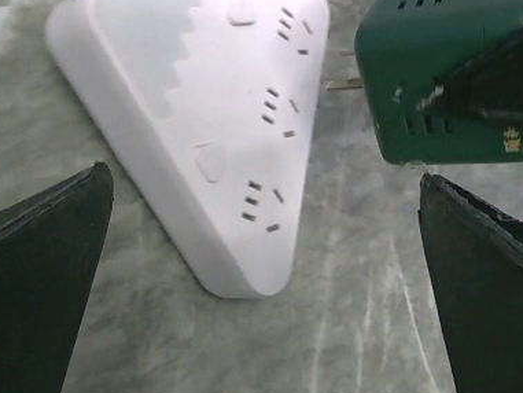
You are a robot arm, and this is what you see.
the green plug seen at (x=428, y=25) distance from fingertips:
71 millimeters
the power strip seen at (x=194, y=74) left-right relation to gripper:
left
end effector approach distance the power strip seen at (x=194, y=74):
58 millimeters
